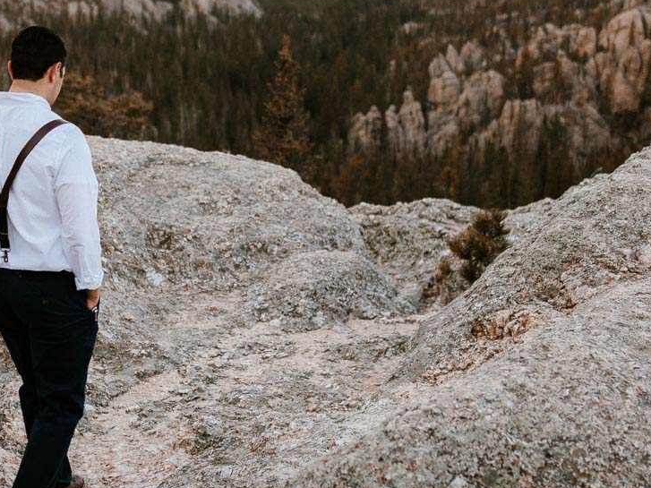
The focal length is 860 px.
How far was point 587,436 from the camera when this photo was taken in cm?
593

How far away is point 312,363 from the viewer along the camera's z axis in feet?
33.1

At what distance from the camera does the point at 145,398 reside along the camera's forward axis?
9115mm

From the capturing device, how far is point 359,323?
11878mm

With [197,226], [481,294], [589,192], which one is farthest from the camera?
[197,226]

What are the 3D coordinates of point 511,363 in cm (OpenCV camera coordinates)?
(140, 92, 688)

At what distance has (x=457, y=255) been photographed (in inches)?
597

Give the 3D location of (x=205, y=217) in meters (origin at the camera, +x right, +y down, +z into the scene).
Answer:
(-2.06, -0.45, 14.41)

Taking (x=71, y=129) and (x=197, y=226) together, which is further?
(x=197, y=226)

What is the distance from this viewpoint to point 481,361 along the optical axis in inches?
322

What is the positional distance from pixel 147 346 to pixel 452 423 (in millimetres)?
5339

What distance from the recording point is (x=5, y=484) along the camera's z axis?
6827 mm

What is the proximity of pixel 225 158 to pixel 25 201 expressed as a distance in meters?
12.3

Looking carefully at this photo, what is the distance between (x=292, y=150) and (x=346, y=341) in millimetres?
54487

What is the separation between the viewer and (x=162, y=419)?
28.2 feet

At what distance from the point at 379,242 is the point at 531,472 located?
13.1m

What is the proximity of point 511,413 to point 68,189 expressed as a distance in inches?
130

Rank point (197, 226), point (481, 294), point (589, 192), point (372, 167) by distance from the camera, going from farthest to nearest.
point (372, 167) > point (197, 226) > point (589, 192) > point (481, 294)

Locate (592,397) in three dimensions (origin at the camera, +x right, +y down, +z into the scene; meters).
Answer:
(1.83, 1.07, 6.32)

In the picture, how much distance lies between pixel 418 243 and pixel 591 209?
7469 mm

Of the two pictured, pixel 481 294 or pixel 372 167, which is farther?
pixel 372 167

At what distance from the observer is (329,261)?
13.2 meters
